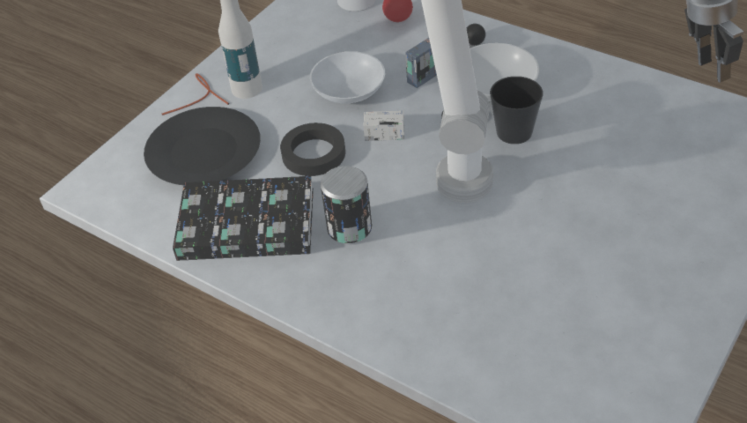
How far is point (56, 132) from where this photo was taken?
9.069 ft

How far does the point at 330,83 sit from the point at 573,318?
68.9 centimetres

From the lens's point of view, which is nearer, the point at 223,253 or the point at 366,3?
the point at 223,253

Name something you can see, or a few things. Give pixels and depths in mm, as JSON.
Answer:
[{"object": "bowl", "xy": [347, 77], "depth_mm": 1858}]

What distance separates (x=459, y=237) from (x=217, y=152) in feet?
1.563

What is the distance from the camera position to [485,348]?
1.408 m

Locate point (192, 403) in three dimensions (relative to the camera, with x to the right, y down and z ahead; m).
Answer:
(-0.393, 0.415, 2.104)

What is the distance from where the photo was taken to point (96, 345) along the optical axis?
7.318 feet

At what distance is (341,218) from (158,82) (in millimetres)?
1549

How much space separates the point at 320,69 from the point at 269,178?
30.5 centimetres

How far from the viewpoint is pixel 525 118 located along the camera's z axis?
1.650 meters

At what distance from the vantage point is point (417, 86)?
1823 millimetres

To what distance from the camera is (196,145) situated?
1.750 metres

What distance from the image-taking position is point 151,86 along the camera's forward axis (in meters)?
2.882

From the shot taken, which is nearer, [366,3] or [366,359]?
[366,359]

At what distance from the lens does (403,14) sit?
76.58 inches

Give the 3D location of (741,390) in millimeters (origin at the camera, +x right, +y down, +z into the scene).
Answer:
(771, 376, 2035)
